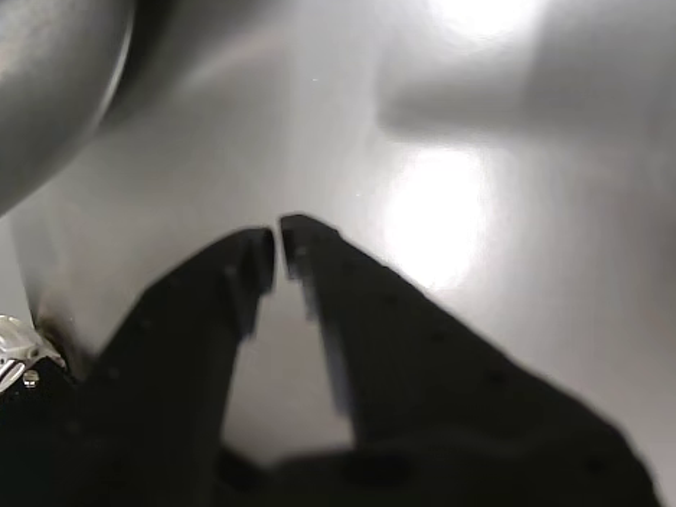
Q1. Could you estimate how far pixel (215, 149) is from the camera? Measure in cm.
A1. 16.8

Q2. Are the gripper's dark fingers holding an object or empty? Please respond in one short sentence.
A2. The gripper's fingers are empty.

Q3. Quick sanity check: pixel (304, 370) more than 10 centimeters out from the camera?
A3. Yes

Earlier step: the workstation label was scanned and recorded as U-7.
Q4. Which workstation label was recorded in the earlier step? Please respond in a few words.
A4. Workstation label U-7

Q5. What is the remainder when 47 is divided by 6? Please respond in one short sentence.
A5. The remainder is 5.

Q6. How much more remote from the camera is pixel (221, 107) than pixel (512, 180)? Measure in cm.
A6. 3.1

Q7. Along the viewing direction, how far away is the table @ (473, 215)? Measure in cm.
A7. 13.8

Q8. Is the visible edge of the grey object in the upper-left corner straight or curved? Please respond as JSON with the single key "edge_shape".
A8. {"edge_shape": "curved"}

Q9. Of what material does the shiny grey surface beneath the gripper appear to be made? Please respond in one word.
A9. Metal

